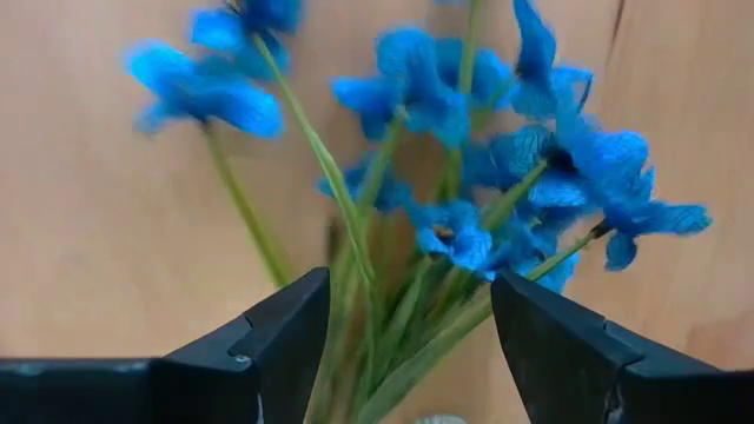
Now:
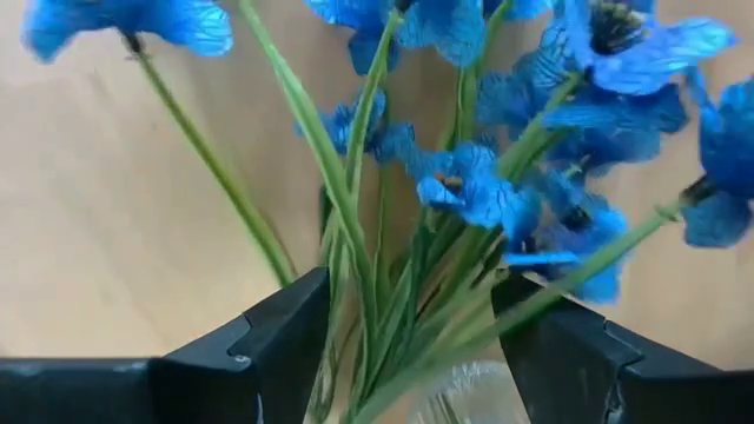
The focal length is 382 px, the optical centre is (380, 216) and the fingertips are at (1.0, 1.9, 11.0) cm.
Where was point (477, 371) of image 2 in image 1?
[439, 422]
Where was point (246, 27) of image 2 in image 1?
[293, 115]
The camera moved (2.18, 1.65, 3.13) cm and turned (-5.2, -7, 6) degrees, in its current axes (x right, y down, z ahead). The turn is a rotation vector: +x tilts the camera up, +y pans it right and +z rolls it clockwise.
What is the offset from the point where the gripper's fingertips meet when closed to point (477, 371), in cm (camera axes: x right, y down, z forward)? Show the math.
In image 1: (439, 422)
Lens distortion: small
Corrected for the turn = (439, 422) rotated by (5.2, 7, -6) degrees = (504, 375)
Parallax in x = 504 - 477 = 27 px
Pixels from centre = 504 - 380 = 124 px
Depth = (focal length × move right - pixels from centre × move ahead) / parallax = (382 × 2.18 - 124 × 3.13) / 27 = (832.76 - 388.12) / 27 = 444.64 / 27 = 16.5 cm
Right of the camera = (x - centre x) × depth / focal length = (477 - 380) × 16.5 / 382 = 4.2 cm
Down from the camera = (y - centre y) × depth / focal length = (371 - 216) × 16.5 / 382 = 6.7 cm
Offset = (right, down, depth) - fingertips = (4.2, 6.7, 16.5) - (1.0, 1.9, 11.0) = (3.2, 4.8, 5.5) cm
Between the fingers? no
